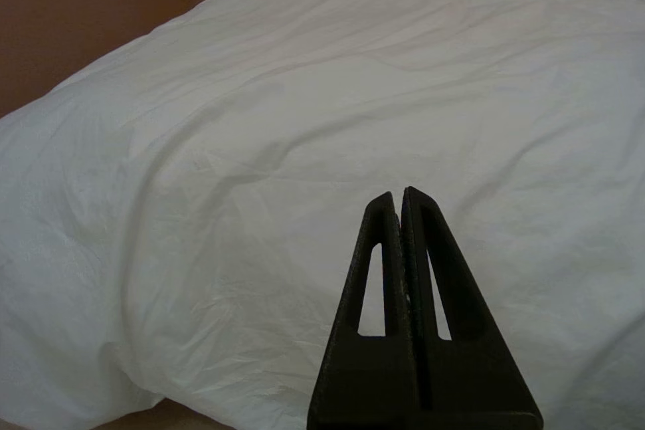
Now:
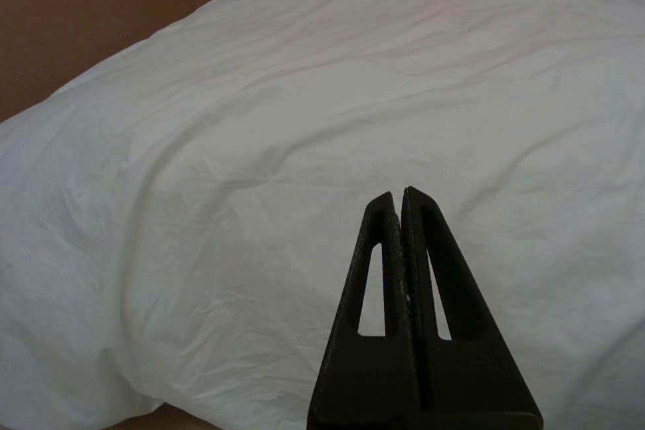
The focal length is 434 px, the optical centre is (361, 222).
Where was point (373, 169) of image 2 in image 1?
[374, 164]
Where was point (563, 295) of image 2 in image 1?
[563, 290]
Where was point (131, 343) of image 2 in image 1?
[132, 338]
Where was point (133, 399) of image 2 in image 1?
[134, 395]
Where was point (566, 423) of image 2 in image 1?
[566, 418]
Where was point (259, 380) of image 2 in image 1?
[260, 375]
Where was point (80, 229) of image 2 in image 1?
[81, 224]
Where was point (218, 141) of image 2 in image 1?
[220, 137]
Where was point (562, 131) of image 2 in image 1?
[563, 127]
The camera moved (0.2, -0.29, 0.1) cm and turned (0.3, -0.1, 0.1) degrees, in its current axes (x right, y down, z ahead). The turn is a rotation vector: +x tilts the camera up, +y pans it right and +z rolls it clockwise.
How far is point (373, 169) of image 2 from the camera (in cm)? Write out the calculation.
Match in image 1: (374, 164)
Lens distortion: small
Corrected for the turn = (374, 164) rotated by (-0.3, 0.1, -0.1) degrees = (375, 166)
Shift in y = 166 - 169 = -3 px, too small to triangulate
Depth ≈ 44.1 cm
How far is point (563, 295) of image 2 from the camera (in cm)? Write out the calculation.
Match in image 1: (563, 290)
Lens distortion: small
Corrected for the turn = (563, 290) rotated by (-0.3, 0.1, -0.1) degrees = (564, 292)
Shift in y = 292 - 295 = -3 px, too small to triangulate
Depth ≈ 41.0 cm
